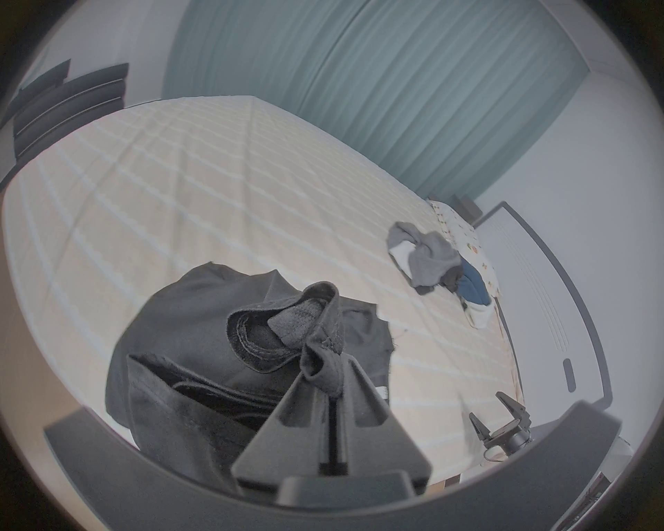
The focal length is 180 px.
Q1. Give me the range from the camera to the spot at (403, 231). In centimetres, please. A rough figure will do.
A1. 53 cm.

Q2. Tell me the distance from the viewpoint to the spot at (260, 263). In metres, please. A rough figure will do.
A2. 0.27 m.

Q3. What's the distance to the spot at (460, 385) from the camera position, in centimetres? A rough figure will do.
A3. 34 cm.

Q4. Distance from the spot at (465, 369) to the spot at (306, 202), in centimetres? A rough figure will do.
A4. 62 cm.

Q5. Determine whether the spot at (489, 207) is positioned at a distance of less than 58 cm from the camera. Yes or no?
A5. No.

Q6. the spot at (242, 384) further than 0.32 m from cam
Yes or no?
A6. No.

